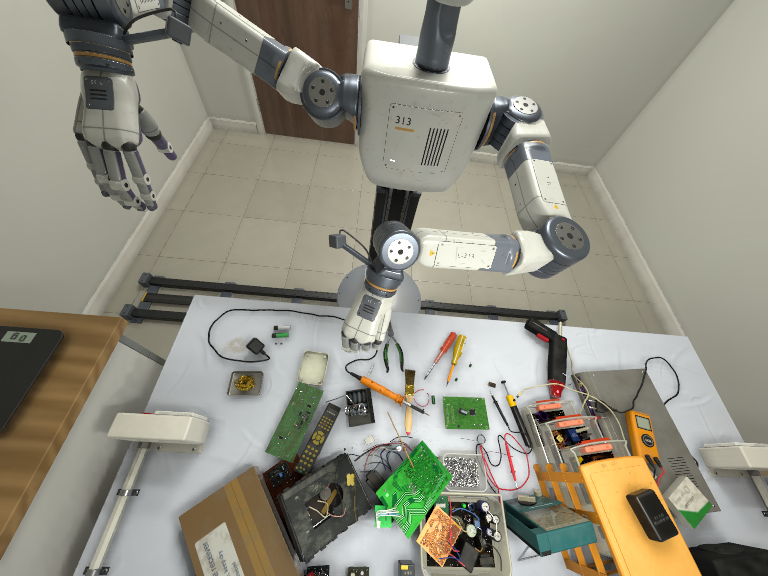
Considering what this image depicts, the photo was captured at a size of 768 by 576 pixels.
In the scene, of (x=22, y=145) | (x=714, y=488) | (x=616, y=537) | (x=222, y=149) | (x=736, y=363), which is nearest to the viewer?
(x=616, y=537)

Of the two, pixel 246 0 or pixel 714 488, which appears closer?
pixel 714 488

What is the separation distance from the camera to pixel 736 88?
1.725 m

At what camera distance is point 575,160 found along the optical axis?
271.0 centimetres

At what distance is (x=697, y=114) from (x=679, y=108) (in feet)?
0.532

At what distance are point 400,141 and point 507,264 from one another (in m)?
0.386

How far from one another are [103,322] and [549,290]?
2281 millimetres

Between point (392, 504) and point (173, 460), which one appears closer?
point (392, 504)

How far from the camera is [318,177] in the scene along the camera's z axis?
239.2cm

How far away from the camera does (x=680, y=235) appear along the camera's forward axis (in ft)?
6.424

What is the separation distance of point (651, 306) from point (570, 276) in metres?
0.583

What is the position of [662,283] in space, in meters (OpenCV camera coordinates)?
(1.940, -0.031, 2.047)

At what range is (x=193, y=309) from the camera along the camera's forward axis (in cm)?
90.0

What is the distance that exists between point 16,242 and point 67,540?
1.233 meters

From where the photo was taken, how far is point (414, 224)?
7.352 feet

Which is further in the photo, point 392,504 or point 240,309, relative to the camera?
point 240,309

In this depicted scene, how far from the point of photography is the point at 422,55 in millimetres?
591

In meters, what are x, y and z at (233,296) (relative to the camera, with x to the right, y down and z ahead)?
(-0.902, 0.051, 1.762)

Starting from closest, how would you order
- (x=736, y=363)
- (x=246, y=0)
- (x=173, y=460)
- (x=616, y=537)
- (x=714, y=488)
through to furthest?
(x=616, y=537) < (x=173, y=460) < (x=714, y=488) < (x=736, y=363) < (x=246, y=0)

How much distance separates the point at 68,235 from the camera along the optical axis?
4.631ft

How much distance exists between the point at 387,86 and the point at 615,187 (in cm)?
278.8

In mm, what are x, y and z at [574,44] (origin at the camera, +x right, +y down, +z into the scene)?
(1286, -1644, 1984)

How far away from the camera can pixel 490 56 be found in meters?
2.058
